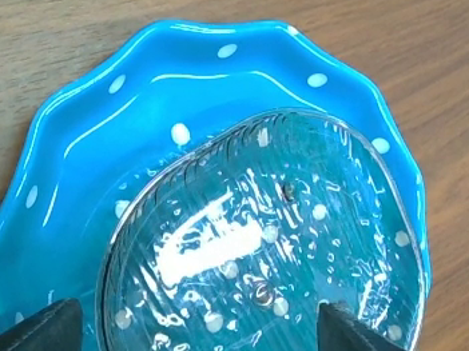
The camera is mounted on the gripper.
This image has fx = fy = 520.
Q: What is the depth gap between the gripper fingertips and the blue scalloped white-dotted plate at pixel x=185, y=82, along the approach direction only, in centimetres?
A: 9.3
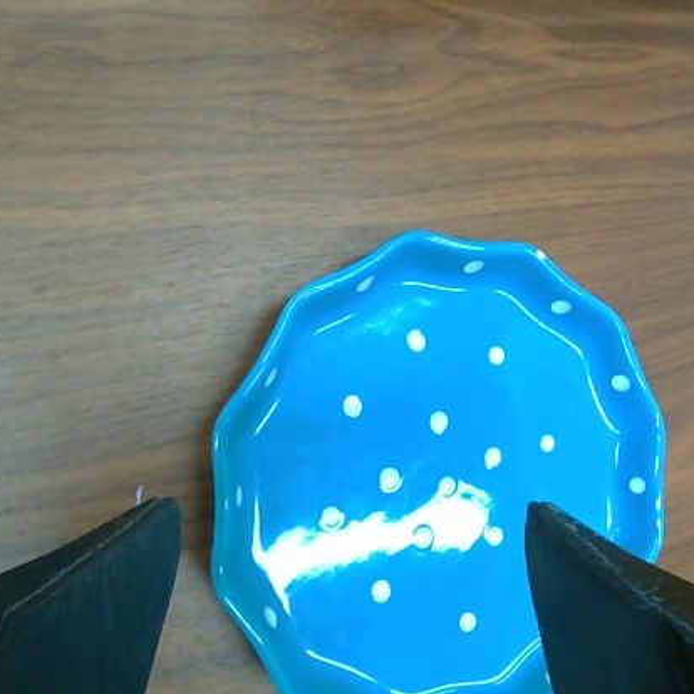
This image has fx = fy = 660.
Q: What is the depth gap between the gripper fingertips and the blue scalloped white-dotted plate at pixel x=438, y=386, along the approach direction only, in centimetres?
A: 9.7
